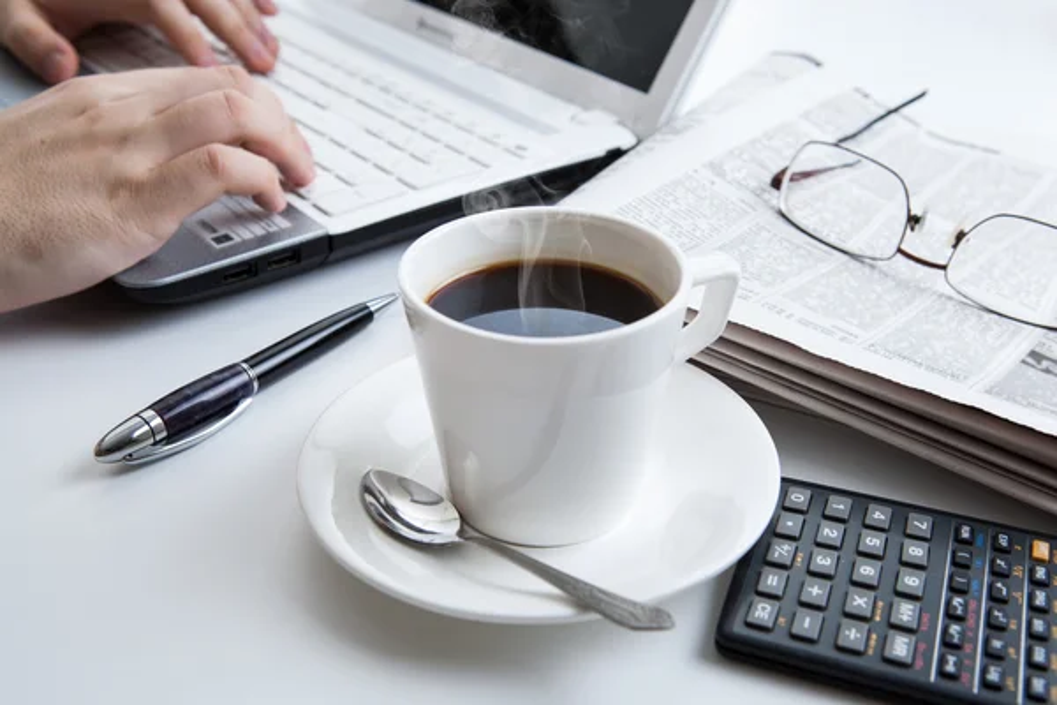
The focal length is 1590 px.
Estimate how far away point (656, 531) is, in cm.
47.4
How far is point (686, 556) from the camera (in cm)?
45.8
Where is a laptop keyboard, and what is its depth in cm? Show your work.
Pixel: (351, 117)
Endpoints: (94, 32), (534, 155)
Size in pixels = √((534 - 94)² + (155 - 32)²) = 457 px
Actual size ≈ 20.6 cm
Distance = focal length × actual size / size in pixels = 1590 × 20.6 / 457 = 71.7 cm
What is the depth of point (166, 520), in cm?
49.8
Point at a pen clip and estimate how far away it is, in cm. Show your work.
Pixel: (185, 439)
Endpoints: (127, 464), (252, 399)
Size in pixels = √((252 - 127)² + (464 - 399)²) = 141 px
Actual size ≈ 4.6 cm
Distance = focal length × actual size / size in pixels = 1590 × 4.6 / 141 = 51.9 cm
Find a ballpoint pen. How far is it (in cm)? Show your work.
Pixel: (226, 390)
Endpoints: (99, 460), (395, 295)
Size in pixels = √((395 - 99)² + (460 - 295)²) = 339 px
Actual size ≈ 11.3 cm
Distance = focal length × actual size / size in pixels = 1590 × 11.3 / 339 = 53.0 cm
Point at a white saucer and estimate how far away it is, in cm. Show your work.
Pixel: (626, 559)
Endpoints: (302, 503), (774, 503)
Size in pixels = 774 - 302 = 472 px
Actual size ≈ 14.2 cm
Distance = focal length × actual size / size in pixels = 1590 × 14.2 / 472 = 47.8 cm
